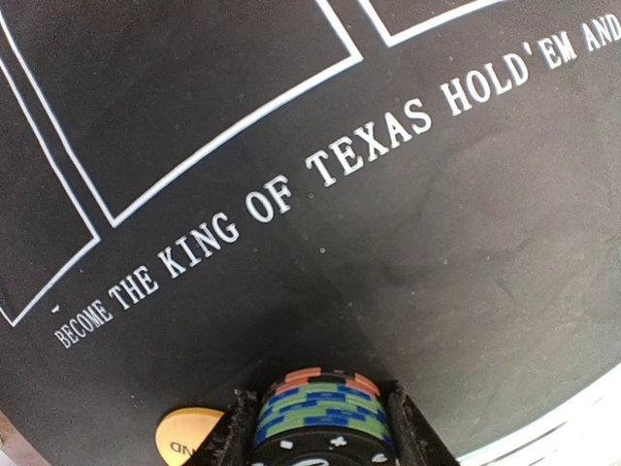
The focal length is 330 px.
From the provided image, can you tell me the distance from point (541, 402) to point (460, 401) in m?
0.042

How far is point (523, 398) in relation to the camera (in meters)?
0.096

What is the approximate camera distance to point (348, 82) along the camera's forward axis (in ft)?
0.197

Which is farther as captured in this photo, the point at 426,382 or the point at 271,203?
the point at 426,382

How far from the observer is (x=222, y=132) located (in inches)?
2.52

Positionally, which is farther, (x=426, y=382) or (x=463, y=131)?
(x=426, y=382)

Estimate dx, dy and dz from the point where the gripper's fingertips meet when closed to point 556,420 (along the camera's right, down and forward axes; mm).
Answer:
(106, 28, 12)

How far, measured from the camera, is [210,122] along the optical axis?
0.207ft

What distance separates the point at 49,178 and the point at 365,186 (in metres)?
0.083

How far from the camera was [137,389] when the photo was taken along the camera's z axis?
0.308 feet

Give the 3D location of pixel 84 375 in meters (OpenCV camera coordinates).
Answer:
(-0.088, 0.049, 0.093)

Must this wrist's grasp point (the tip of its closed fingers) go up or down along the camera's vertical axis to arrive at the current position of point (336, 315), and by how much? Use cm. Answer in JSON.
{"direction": "up", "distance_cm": 3.4}

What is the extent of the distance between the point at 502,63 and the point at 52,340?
0.159 metres

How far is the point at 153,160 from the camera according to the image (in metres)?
0.066

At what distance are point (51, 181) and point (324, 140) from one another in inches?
2.89

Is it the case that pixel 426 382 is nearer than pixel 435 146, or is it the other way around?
pixel 435 146

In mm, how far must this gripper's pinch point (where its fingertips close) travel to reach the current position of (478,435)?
67

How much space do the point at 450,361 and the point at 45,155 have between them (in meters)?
0.129

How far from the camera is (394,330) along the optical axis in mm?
83

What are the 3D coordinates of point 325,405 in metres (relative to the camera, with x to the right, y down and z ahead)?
(0.001, 0.040, 0.074)

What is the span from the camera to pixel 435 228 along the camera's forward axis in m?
0.072

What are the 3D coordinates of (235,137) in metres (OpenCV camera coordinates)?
(-0.018, -0.022, 0.064)

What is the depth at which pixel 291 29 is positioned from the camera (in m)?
0.056

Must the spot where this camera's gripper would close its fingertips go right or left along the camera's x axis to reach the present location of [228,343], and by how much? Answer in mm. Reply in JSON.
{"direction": "left", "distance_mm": 26}

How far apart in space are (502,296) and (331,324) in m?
0.047
